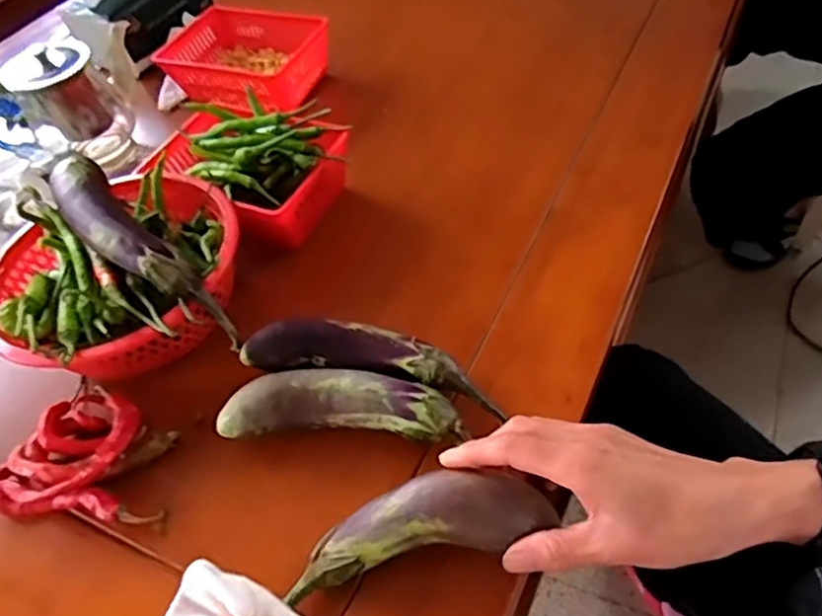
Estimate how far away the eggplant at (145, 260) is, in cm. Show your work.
Opposite edges: (57, 161), (236, 350)
Real size ≈ 17.8 cm
Apparent size = √((236 - 57)² + (350 - 161)²) = 260 px
Focal length ≈ 630 px
Depth = focal length × real size / apparent size = 630 × 17.8 / 260 = 43.1 cm
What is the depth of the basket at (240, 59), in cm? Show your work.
Opposite edges: (154, 54), (326, 73)
Real size ≈ 18.8 cm
Apparent size = √((326 - 154)² + (73 - 54)²) = 173 px
Depth = focal length × real size / apparent size = 630 × 18.8 / 173 = 68.5 cm
